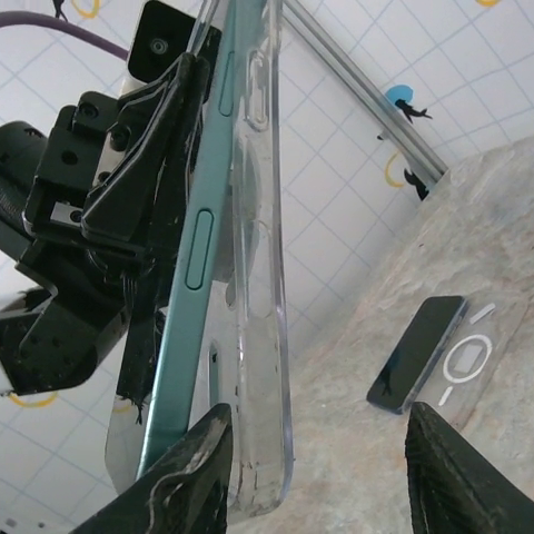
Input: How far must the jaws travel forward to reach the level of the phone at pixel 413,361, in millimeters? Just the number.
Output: 305
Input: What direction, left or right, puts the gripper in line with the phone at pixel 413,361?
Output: right
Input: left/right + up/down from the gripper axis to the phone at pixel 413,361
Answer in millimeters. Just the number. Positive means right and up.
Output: [102, -220]
